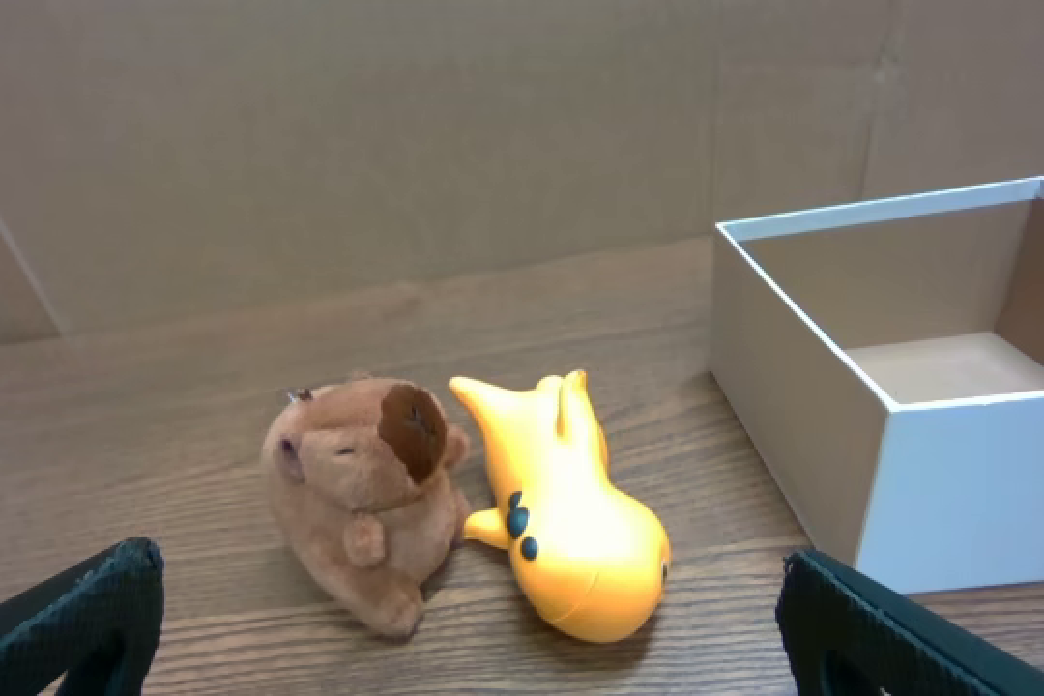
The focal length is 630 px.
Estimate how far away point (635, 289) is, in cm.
53.2
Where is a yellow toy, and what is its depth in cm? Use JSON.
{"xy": [580, 534], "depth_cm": 23.9}
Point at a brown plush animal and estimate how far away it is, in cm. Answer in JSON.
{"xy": [362, 451], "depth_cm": 24.7}
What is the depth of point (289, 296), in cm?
62.3
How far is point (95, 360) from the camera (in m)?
0.58
